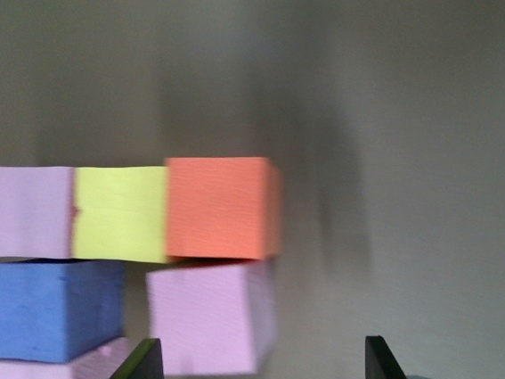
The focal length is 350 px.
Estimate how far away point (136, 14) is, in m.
0.282
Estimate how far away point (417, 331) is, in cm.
24.0
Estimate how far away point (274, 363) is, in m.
0.253
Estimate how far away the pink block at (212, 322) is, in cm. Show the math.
Real span ≈ 6.1 cm
Edge pixels: (208, 265), (216, 374)
Apparent span = sqrt((216 - 208)^2 + (374 - 265)^2) = 109 px
Depth = focal length * real span / apparent span = 350 * 6.1 / 109 = 19.6 cm
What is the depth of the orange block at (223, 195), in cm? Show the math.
Real span ≈ 5.8 cm
Edge pixels: (223, 158), (223, 257)
Apparent span = 257 - 158 = 99 px
Depth = focal length * real span / apparent span = 350 * 5.8 / 99 = 20.5 cm
